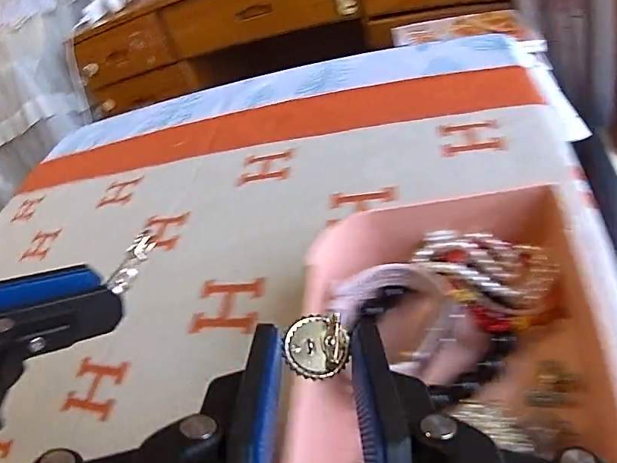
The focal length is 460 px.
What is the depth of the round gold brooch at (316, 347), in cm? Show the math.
Real size: about 1.8 cm
Endpoints: (316, 314), (316, 380)
Size in the image = 380 - 314 = 66 px
Depth = focal length * real size / size in the image = 460 * 1.8 / 66 = 12.5 cm
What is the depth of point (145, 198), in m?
0.434
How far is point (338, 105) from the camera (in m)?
0.451
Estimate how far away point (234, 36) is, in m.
1.072
